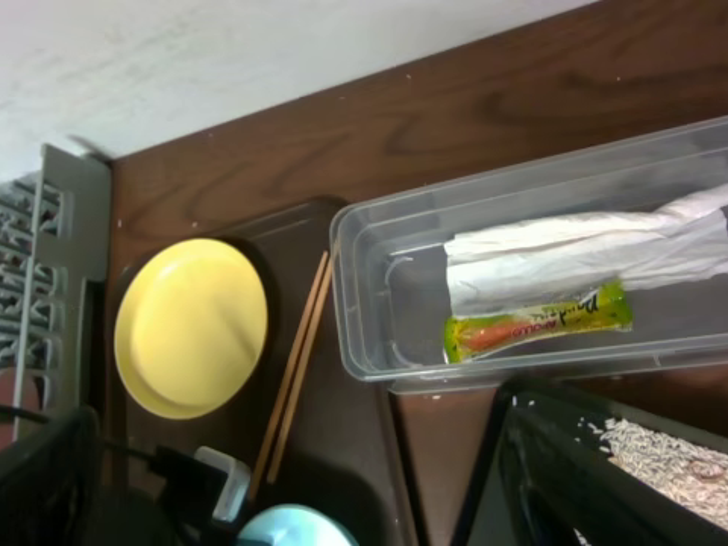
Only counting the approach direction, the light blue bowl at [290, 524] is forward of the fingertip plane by 205mm.
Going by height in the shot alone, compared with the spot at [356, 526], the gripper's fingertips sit higher.
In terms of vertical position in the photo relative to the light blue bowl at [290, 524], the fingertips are further up.
